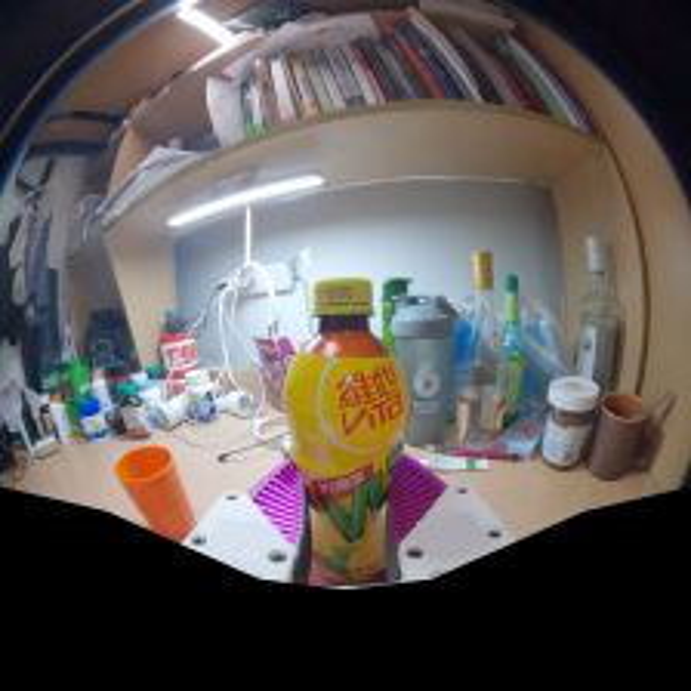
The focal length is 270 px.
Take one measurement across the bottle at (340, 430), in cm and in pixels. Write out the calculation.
Real size ≈ 4.2 cm
Edge pixels: (291, 430), (402, 430)
Apparent size = 402 − 291 = 111 px
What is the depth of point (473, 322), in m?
0.349
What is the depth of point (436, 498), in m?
0.088
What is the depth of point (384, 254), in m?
0.633
